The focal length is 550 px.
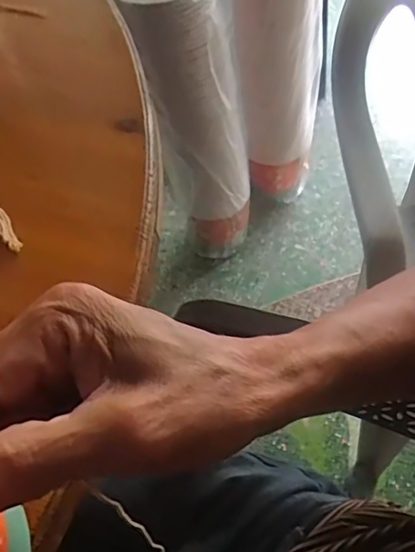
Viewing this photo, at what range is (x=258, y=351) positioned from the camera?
22.2cm

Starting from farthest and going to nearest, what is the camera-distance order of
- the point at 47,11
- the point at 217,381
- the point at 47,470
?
the point at 47,11
the point at 217,381
the point at 47,470

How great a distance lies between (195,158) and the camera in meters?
1.090

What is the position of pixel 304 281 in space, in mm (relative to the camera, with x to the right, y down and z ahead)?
(229, 17, 1277)

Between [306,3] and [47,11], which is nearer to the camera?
[47,11]

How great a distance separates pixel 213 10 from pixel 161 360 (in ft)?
2.783

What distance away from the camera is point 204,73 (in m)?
0.971

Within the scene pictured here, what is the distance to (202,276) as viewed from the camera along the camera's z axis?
133.6 centimetres

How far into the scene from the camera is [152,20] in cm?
88.3

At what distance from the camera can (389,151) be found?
1462 mm

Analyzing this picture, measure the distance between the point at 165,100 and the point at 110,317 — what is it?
2.795 feet

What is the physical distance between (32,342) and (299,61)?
1.053 meters

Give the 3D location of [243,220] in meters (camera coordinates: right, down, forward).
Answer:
(0.088, -0.121, 1.294)

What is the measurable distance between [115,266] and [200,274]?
37.59 inches

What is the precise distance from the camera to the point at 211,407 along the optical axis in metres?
0.191

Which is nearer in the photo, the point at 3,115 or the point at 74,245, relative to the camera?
the point at 74,245

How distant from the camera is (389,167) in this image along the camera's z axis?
1458 millimetres

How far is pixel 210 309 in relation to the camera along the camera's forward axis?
0.475 m

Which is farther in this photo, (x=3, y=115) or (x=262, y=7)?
(x=262, y=7)

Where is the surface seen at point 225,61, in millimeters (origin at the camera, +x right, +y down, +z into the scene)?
(37, -354, 990)

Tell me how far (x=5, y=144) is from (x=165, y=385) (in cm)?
34.9

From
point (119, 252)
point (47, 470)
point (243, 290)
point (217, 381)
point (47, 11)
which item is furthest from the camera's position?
point (243, 290)

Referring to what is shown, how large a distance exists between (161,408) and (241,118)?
981mm
